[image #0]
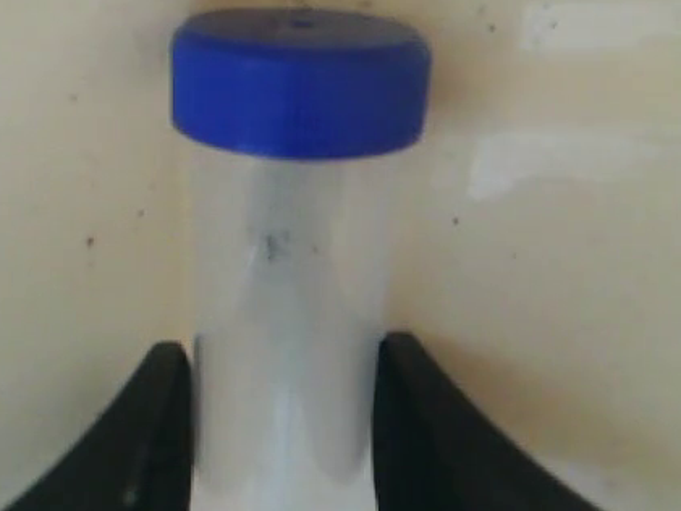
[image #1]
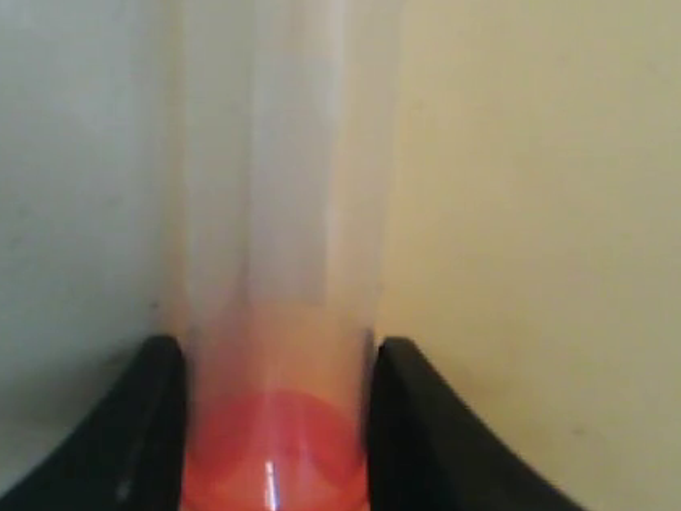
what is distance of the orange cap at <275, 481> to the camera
0.11 m
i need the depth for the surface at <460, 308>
0.13 m
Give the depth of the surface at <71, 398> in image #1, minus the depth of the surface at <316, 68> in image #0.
0.03 m
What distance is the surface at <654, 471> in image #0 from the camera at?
0.12 m
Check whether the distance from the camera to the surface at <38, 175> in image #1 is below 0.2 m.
yes
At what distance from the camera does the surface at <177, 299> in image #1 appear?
0.11 m
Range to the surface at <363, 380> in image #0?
0.11 m
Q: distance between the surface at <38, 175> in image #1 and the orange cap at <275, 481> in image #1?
0.05 m
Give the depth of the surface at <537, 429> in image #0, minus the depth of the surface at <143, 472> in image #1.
0.04 m
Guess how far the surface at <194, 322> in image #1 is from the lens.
0.11 m
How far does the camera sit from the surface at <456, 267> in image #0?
0.12 m
